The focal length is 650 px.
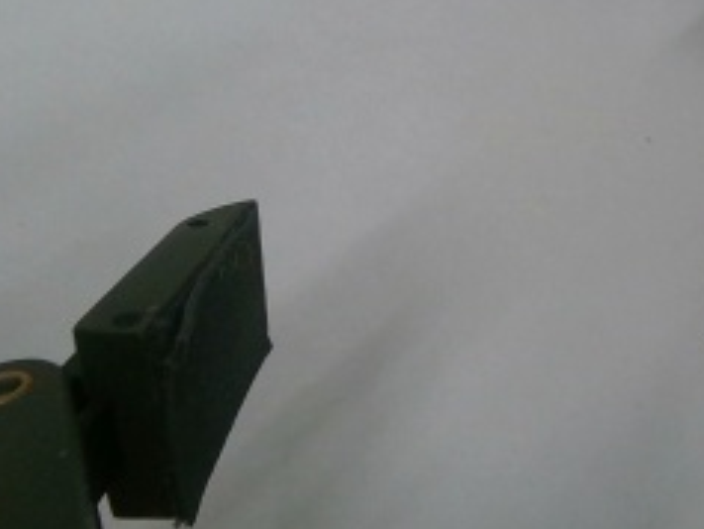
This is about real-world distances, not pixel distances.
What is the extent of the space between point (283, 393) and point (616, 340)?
0.303 ft

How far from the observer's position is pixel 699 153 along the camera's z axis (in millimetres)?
216

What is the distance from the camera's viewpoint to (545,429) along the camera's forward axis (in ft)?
0.523

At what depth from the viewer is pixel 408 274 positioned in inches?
6.79

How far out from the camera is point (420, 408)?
15.6 centimetres

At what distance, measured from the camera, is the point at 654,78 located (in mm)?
230

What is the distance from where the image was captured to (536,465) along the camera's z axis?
6.10 inches

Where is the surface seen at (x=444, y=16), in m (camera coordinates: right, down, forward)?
(0.033, -0.088, 0.222)

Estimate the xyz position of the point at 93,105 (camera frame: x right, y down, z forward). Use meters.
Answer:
(-0.068, -0.043, 0.179)

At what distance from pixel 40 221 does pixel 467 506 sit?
0.397 feet

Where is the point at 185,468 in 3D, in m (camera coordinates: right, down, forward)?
(-0.018, 0.022, 0.075)

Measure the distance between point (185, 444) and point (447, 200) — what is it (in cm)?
12.6

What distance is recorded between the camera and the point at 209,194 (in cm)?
17.3

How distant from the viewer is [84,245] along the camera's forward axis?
16.1 cm

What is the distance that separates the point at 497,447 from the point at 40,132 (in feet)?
0.459

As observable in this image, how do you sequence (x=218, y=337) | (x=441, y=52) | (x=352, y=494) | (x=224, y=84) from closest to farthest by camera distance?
(x=218, y=337), (x=352, y=494), (x=224, y=84), (x=441, y=52)

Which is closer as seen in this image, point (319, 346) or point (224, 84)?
point (319, 346)

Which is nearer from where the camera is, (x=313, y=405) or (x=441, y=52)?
(x=313, y=405)

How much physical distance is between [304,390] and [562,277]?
0.081m

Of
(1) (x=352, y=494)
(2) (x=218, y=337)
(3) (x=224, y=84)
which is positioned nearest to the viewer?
(2) (x=218, y=337)

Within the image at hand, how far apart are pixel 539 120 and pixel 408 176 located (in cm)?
5.5

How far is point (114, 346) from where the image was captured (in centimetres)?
6.9

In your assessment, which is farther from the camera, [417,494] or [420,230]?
[420,230]
